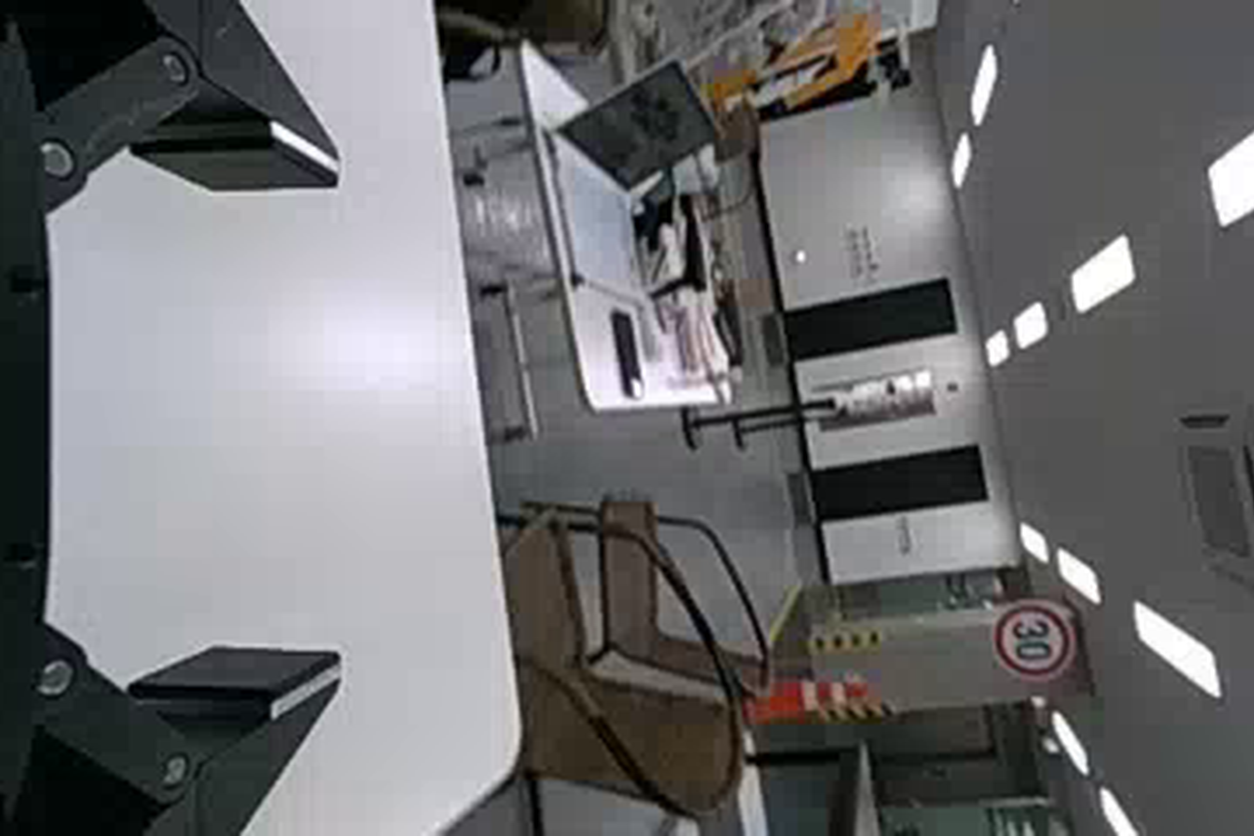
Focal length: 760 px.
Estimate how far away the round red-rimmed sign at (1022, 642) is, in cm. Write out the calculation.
Real size ≈ 44.3 cm
Edge pixels: (994, 642), (1074, 642)
Size in pixels = 1074 - 994 = 80 px
Depth = focal length * real size / size in pixels = 760 * 44.3 / 80 = 420.9 cm
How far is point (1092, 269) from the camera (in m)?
5.005
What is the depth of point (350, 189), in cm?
51.9
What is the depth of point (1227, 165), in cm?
304.5
